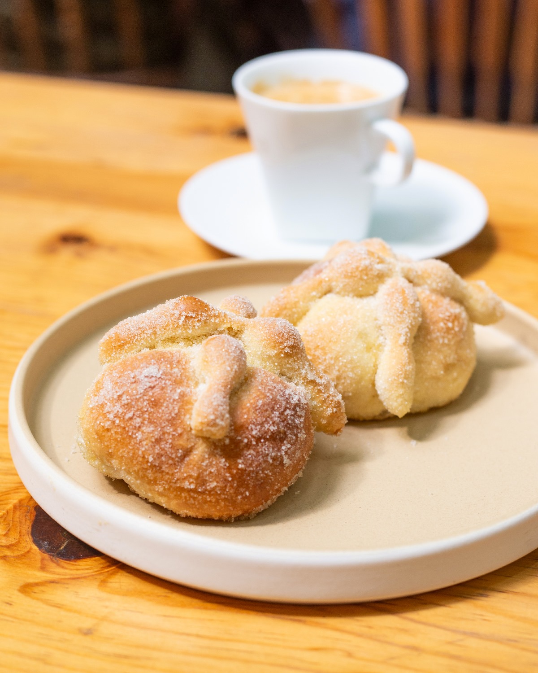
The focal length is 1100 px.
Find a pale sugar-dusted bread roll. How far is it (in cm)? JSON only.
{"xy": [388, 327], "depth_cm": 40.5}
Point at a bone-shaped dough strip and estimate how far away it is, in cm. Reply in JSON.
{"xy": [396, 345], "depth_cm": 40.1}
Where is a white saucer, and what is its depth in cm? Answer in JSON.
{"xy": [396, 211], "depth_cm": 56.7}
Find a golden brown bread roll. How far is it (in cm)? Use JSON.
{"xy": [206, 407], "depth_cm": 35.3}
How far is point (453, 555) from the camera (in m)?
0.34
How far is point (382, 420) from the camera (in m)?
0.41
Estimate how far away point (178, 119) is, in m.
0.72
